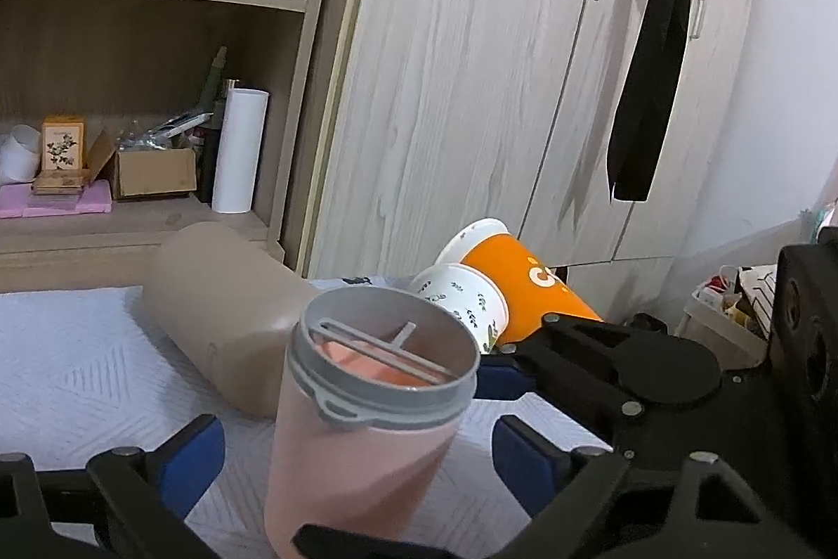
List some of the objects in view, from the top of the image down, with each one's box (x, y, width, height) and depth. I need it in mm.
- white cylinder: [211, 89, 58, 124]; 673 mm
- small cardboard box: [112, 149, 85, 51]; 693 mm
- orange paper cup: [442, 219, 159, 126]; 365 mm
- beige cup: [143, 222, 176, 195]; 257 mm
- white patterned paper cup: [407, 264, 102, 88]; 337 mm

